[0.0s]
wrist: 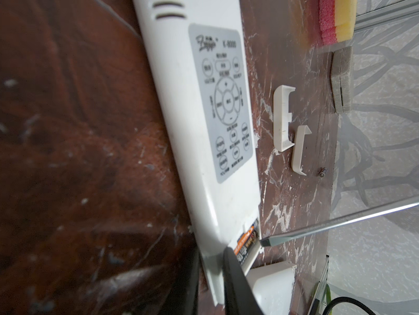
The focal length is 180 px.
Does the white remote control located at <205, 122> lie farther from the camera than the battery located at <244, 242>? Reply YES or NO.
NO
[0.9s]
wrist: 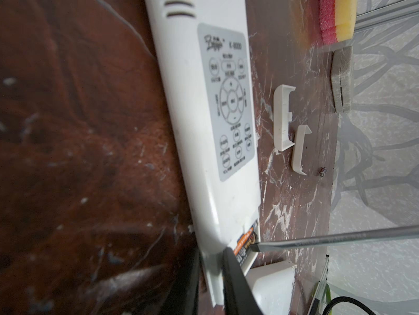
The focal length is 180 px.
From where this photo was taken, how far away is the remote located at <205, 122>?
approximately 7.5 cm
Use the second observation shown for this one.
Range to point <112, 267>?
approximately 6.5 cm
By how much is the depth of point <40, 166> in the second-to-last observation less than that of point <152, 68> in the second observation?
2.2 cm
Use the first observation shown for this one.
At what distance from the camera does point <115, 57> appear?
approximately 6.1 cm
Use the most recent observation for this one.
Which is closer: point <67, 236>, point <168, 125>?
point <67, 236>
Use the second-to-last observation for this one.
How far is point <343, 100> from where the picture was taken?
approximately 43.3 cm
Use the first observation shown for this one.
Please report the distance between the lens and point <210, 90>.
approximately 7.5 cm
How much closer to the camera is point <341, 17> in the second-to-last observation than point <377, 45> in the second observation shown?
28.0 cm
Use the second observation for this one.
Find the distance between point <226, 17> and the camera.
approximately 7.9 cm
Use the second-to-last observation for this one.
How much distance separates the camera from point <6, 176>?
approximately 4.4 cm
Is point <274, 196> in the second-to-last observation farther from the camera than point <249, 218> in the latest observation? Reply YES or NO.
YES
